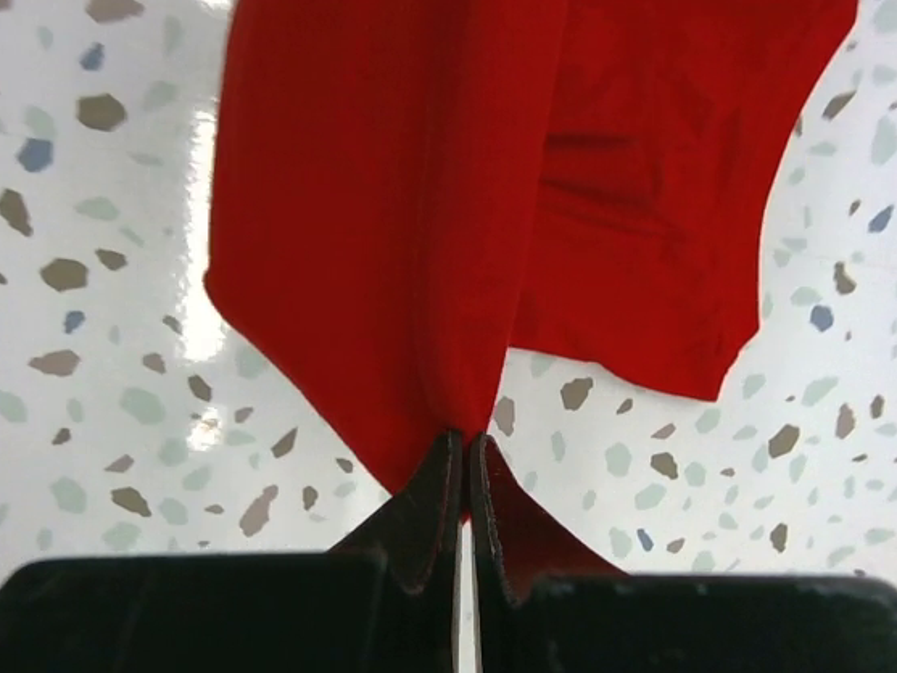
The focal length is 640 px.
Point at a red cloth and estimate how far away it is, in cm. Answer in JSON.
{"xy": [467, 169], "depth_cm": 17.8}
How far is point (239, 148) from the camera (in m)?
0.25
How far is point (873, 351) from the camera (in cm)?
34.7
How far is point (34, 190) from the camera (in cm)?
26.3
